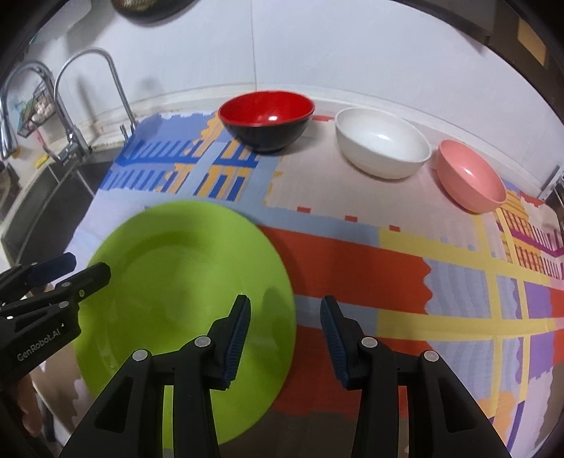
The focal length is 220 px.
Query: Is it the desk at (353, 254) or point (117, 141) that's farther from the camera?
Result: point (117, 141)
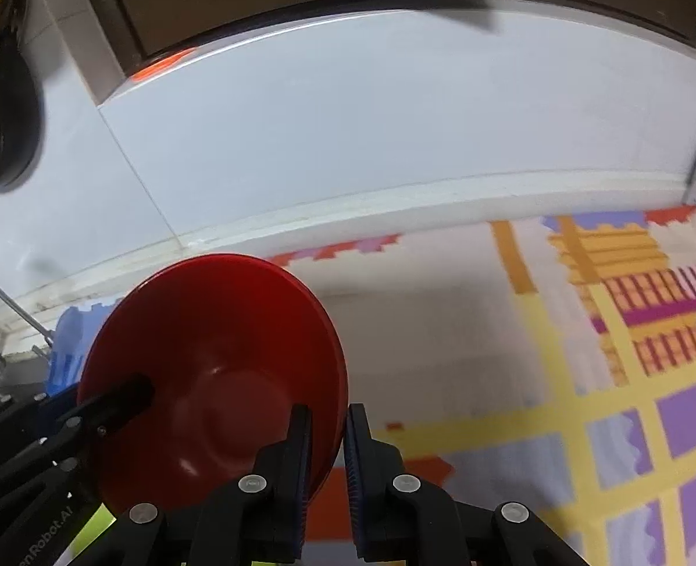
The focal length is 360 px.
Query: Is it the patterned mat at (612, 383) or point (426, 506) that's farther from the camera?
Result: the patterned mat at (612, 383)
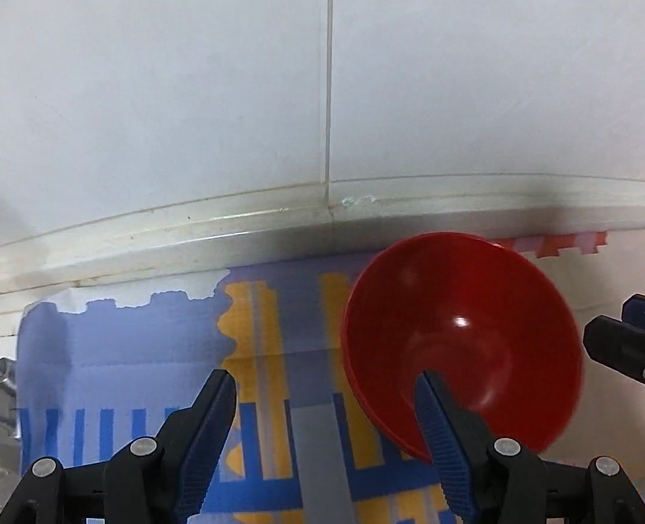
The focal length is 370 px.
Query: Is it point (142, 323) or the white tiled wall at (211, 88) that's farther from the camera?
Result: point (142, 323)
